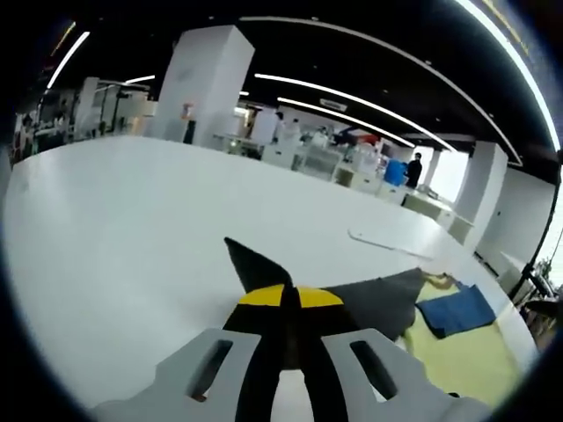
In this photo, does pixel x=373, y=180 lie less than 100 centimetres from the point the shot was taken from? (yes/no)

No.

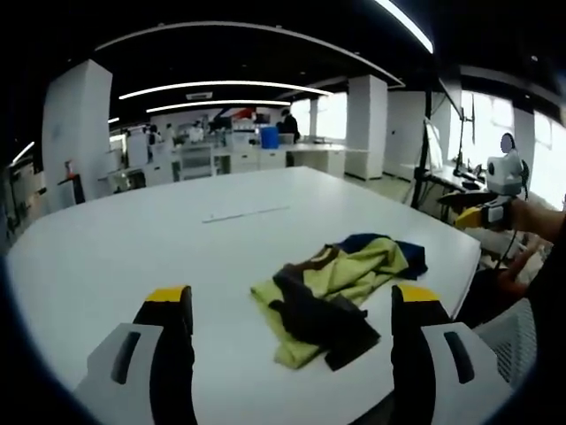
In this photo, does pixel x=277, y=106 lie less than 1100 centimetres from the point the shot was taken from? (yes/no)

Yes.

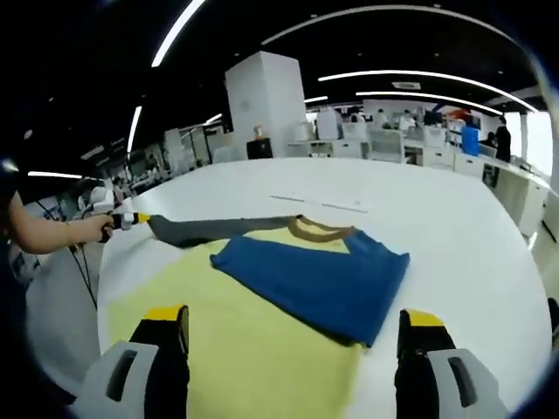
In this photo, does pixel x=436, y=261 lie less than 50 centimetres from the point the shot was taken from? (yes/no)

Yes.

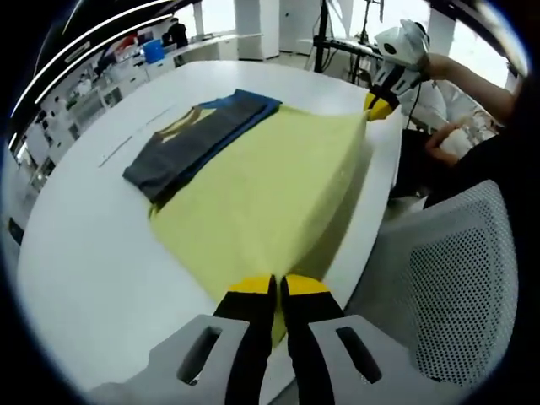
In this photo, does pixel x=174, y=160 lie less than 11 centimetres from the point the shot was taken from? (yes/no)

No.

